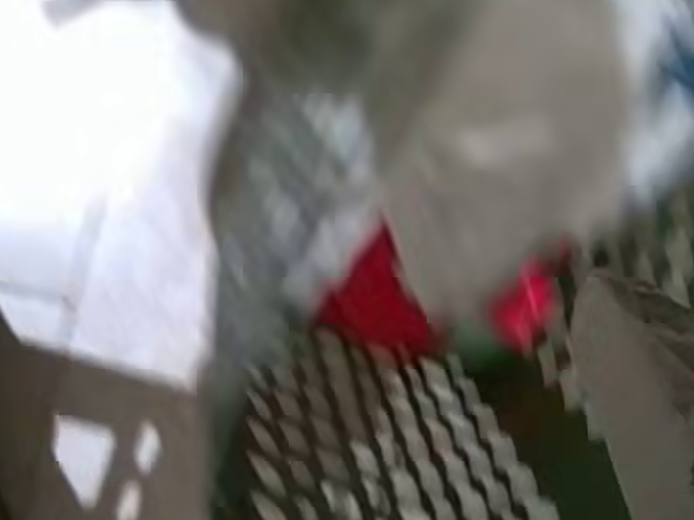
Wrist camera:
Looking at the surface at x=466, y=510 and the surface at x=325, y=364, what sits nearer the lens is the surface at x=466, y=510.
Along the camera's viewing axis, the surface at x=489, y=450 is five hundred thirty-seven millimetres out.
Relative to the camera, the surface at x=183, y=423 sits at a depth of six hundred ten millimetres.
